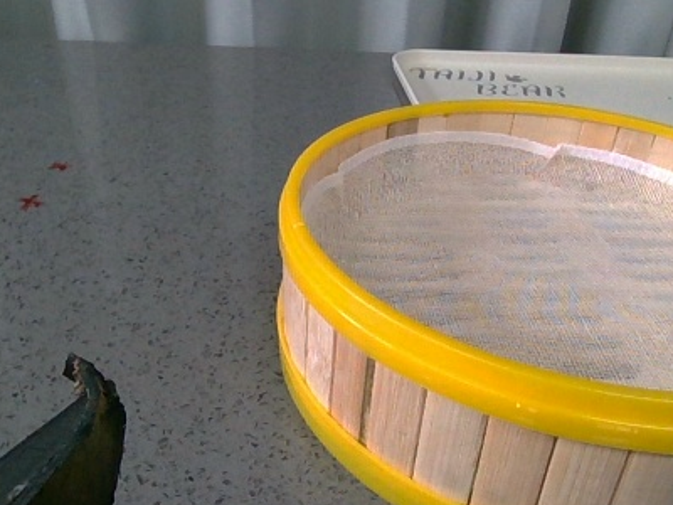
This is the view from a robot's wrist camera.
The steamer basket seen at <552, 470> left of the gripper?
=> no
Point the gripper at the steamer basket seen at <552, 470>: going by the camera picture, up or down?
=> down
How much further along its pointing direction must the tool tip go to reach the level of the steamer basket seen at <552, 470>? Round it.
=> 5 cm
